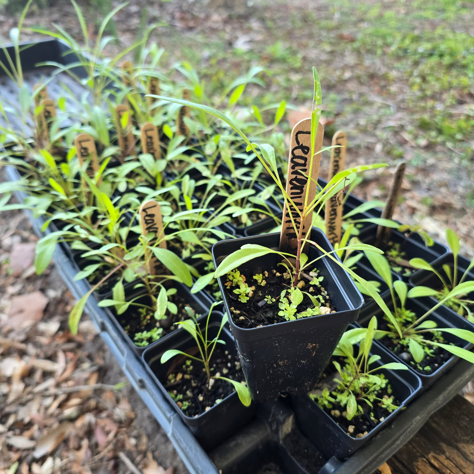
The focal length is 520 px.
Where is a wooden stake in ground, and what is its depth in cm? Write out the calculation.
Position in the image: (300, 183)
Endpoints: (290, 252), (309, 118)
Apparent span = sqrt((309 - 290)^2 + (252 - 118)^2) = 135 px
Physical span ≈ 8.8 cm
Distance from the camera = focal length * physical span / apparent span = 520 * 8.8 / 135 = 33.9 cm
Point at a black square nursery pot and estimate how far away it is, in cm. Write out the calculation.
Position in the image: (290, 339)
Endpoints: (274, 398), (313, 228)
Apparent span = sqrt((313 - 274)^2 + (398 - 228)^2) = 174 px
Physical span ≈ 11.0 cm
Distance from the camera = focal length * physical span / apparent span = 520 * 11.0 / 174 = 32.9 cm
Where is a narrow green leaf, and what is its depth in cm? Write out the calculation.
Position in the image: (241, 258)
Endpoints: (213, 274), (270, 248)
Apparent span = sqrt((270 - 213)^2 + (274 - 248)^2) = 63 px
Physical span ≈ 3.7 cm
Distance from the camera = focal length * physical span / apparent span = 520 * 3.7 / 63 = 30.5 cm
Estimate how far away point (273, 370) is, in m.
0.334
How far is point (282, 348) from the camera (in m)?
0.319
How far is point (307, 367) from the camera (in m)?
0.342
